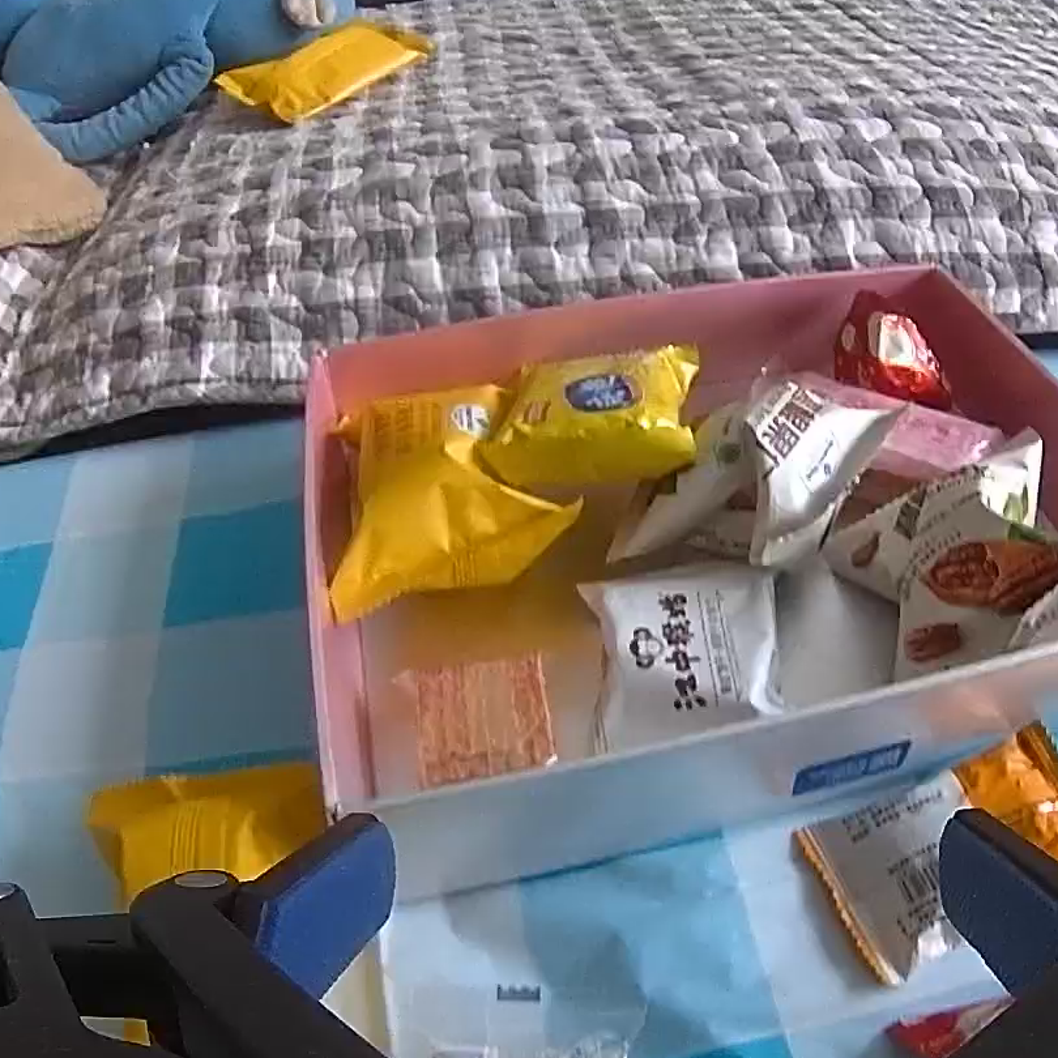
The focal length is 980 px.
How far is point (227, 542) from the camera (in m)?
0.328
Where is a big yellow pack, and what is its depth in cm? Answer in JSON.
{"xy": [293, 85], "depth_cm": 48.5}
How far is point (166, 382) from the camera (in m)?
0.354
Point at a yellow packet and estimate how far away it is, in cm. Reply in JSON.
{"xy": [605, 416], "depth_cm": 28.5}
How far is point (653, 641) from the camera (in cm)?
26.7
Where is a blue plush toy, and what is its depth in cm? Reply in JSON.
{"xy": [105, 56], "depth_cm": 49.9}
